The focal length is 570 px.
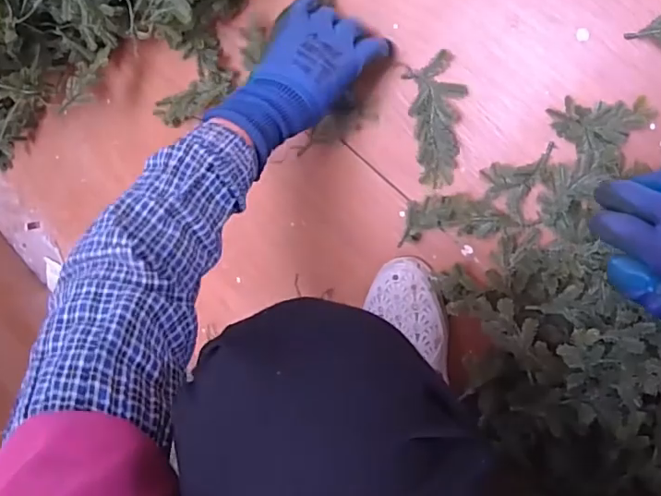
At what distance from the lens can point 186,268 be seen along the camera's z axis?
1.218ft

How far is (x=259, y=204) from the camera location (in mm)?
642

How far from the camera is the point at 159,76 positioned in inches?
26.12

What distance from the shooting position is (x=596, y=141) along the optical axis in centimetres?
43.6

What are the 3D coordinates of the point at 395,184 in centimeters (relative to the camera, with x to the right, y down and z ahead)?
(6.4, -6.2, 55.6)

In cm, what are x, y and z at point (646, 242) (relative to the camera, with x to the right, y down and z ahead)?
(17.5, -0.2, 28.4)

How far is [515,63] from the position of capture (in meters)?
0.486

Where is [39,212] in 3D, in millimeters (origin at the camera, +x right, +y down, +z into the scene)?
(-480, -48, 843)

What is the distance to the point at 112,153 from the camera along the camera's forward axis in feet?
2.367

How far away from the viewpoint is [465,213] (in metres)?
0.521

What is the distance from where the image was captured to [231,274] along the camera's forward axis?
68.5 centimetres

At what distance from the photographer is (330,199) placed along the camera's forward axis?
1.957 ft

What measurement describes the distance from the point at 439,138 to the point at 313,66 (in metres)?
0.139
